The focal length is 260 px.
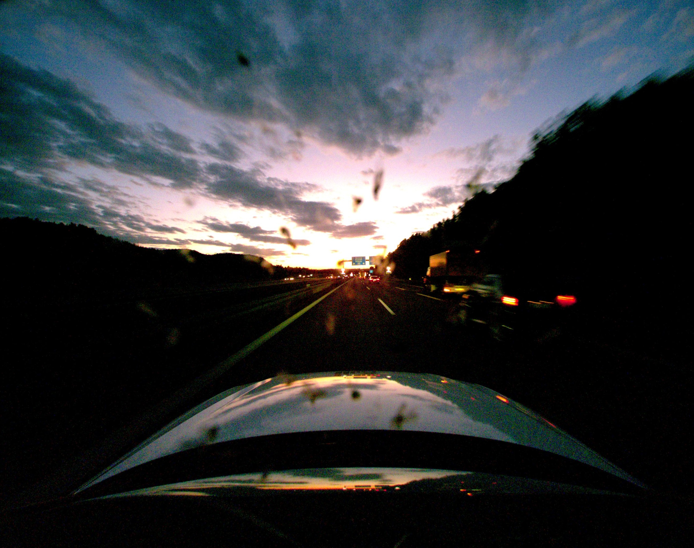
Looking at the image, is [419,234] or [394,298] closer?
[394,298]

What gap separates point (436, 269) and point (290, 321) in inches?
502

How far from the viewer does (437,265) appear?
709 inches

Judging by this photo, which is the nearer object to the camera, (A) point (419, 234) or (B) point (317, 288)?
(B) point (317, 288)

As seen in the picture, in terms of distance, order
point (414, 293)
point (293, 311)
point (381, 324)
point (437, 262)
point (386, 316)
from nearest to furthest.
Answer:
point (381, 324) < point (386, 316) < point (293, 311) < point (437, 262) < point (414, 293)

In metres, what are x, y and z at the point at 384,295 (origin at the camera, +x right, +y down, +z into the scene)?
(2.35, 1.66, 18.76)

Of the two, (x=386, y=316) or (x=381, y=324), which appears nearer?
(x=381, y=324)

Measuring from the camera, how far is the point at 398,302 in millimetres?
14282

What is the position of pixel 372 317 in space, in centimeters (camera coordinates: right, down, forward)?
(74, 157, 916)

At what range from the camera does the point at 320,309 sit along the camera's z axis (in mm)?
11497

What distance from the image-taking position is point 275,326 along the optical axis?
25.1ft

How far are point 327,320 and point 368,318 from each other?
1382mm

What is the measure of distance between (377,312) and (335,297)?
273 inches

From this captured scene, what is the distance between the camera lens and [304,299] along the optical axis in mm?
17330

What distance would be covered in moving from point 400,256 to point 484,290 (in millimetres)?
69280

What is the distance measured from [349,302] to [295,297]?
3.52 metres

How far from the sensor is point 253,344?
5.77m

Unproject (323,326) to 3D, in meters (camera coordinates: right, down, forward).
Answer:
(-0.83, 1.57, 7.61)

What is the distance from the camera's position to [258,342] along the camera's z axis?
231 inches

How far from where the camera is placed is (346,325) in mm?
7757

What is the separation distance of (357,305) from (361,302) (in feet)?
4.70

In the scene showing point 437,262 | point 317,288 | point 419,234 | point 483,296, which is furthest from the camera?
point 419,234

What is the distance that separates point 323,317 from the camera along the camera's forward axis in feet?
30.5
